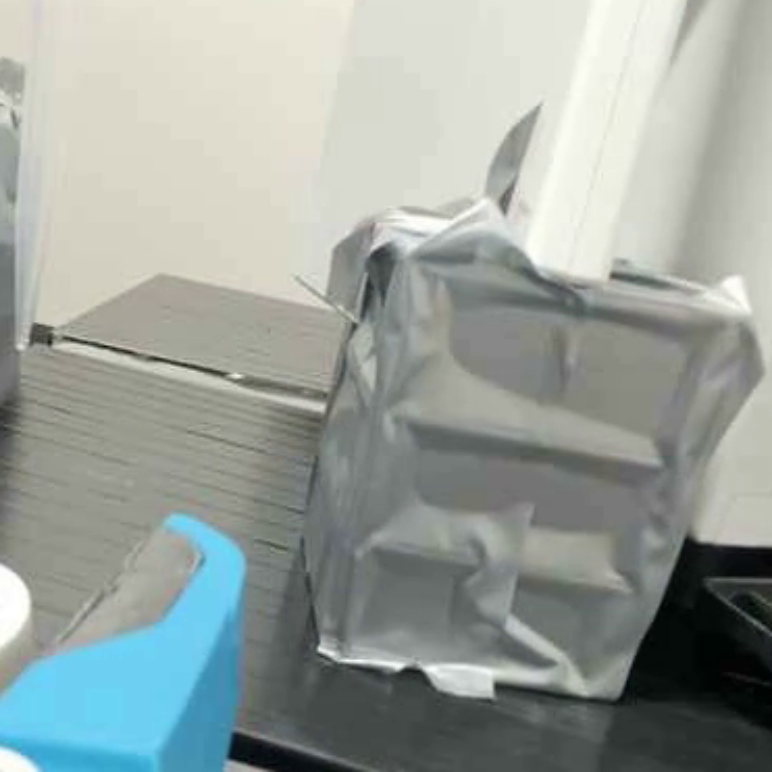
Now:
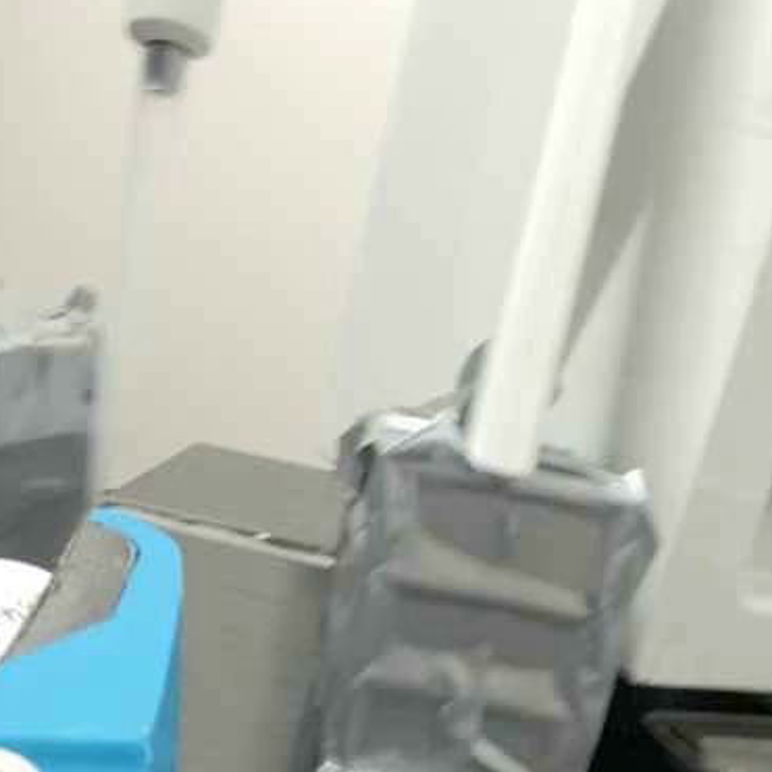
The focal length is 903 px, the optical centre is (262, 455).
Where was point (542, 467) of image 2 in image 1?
[613, 274]
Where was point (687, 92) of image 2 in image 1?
out of view
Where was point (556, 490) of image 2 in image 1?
[635, 302]
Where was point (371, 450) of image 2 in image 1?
[386, 253]
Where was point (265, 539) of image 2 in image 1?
[239, 380]
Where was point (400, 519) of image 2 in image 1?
[426, 342]
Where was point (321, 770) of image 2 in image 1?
[319, 651]
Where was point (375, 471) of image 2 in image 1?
[393, 280]
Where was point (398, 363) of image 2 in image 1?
[398, 166]
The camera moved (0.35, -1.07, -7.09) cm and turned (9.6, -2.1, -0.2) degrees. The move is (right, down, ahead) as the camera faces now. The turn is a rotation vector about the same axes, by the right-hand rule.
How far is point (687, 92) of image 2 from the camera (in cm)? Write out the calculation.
Same point in image 1: out of view, so can't triangulate
Depth by eye ≈ 32.9 cm
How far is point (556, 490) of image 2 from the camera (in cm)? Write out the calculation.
Same point in image 1: (635, 302)
Lens distortion: small
With the camera's turn undone = (635, 302) rotated by (-9.6, 2.1, 0.2) degrees = (669, 455)
Parallax in x = 669 - 556 = 113 px
Pixels from centre = 669 - 262 = 407 px
Depth = (focal length * move right - pixels from centre * move ahead) / parallax = (903 * 0.35 - 407 * (-7.09)) / 113 = (316.05 - (-2885.63)) / 113 = 3201.68 / 113 = 28.3 cm
